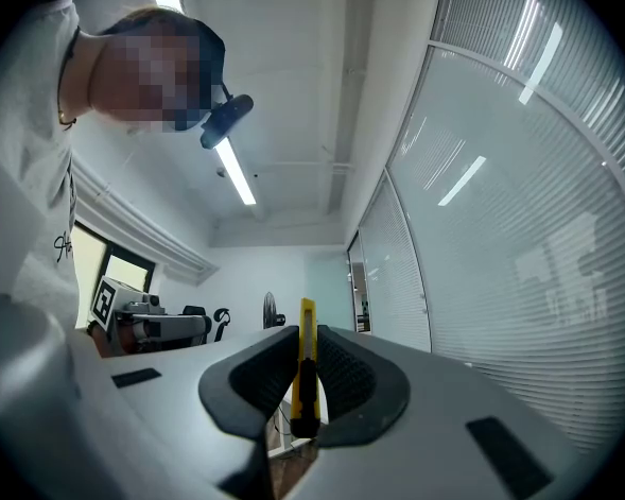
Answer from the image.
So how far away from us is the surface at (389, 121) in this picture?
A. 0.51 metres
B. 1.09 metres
B

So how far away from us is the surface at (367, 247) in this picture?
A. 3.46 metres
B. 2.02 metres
B

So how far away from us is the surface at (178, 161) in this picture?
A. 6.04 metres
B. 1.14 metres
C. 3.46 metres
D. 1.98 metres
D

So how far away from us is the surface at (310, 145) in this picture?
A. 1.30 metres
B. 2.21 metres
B

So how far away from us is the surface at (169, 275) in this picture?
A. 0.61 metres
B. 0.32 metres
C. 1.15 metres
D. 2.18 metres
D

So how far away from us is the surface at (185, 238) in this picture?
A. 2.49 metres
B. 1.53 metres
A

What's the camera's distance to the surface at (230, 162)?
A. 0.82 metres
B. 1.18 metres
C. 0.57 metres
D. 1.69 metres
D

